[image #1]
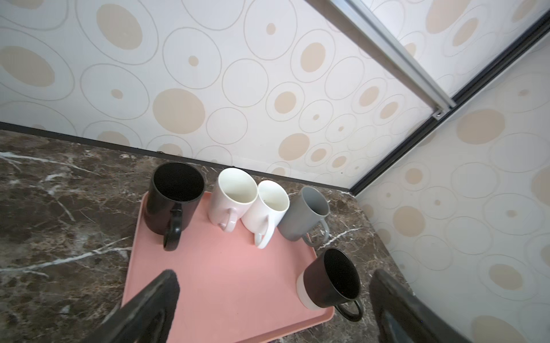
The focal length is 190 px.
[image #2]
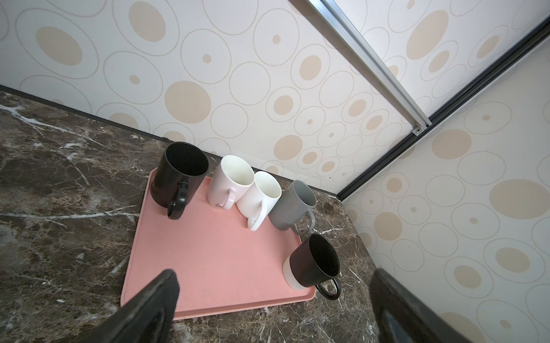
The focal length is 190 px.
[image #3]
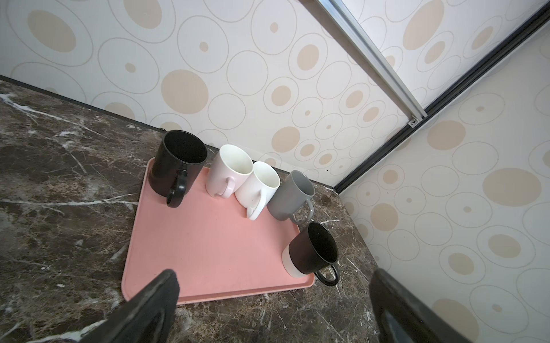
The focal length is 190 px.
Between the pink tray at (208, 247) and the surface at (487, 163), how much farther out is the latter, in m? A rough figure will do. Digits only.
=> 0.24
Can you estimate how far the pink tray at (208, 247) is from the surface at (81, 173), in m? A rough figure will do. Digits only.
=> 0.24
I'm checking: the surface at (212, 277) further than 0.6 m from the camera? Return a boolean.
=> false
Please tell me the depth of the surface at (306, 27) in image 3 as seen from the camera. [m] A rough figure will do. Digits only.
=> 0.44
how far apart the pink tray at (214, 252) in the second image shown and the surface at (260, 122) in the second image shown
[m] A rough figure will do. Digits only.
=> 0.35
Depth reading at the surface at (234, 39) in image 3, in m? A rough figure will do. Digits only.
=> 0.42
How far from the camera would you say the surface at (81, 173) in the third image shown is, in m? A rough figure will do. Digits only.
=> 0.31
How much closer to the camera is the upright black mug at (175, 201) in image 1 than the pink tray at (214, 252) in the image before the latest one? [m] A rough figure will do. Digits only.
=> 0.09
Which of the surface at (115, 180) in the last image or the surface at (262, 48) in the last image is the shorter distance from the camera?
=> surface at (115, 180) in the last image
